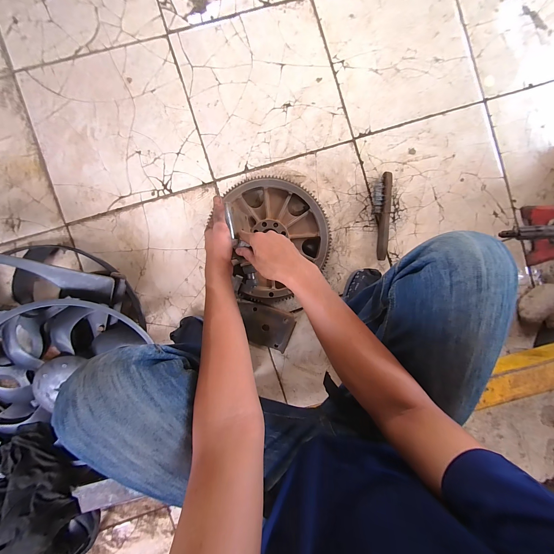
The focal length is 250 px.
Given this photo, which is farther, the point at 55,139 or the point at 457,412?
the point at 55,139

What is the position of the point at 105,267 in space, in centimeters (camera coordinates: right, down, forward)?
(-45.1, -2.1, 65.4)

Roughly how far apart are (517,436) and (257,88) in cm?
123.4

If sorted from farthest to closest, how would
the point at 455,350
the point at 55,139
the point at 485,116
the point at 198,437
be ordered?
the point at 485,116
the point at 55,139
the point at 455,350
the point at 198,437

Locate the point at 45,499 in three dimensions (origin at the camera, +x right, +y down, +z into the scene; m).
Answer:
(-0.501, 0.483, 0.528)

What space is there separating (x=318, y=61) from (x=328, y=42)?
0.191 feet

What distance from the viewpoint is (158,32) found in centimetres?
67.0

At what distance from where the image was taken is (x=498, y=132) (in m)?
0.73

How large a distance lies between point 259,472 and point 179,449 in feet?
0.28

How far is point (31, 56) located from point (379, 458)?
114.2 centimetres

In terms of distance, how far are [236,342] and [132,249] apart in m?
0.50

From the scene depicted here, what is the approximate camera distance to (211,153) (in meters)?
0.68

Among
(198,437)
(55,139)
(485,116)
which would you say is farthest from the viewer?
(485,116)

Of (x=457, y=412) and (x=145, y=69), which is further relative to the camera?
(x=145, y=69)

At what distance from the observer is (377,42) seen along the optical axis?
2.301 feet

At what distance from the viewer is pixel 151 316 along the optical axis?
2.187 ft

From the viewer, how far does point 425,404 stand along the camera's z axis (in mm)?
278

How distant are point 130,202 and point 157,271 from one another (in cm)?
19.7

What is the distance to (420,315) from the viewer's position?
0.30m

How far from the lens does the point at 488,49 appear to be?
71.9cm

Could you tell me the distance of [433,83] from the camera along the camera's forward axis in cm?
70.5

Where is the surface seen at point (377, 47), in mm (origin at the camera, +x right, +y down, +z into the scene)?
(276, -630, 699)

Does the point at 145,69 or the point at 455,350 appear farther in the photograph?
the point at 145,69
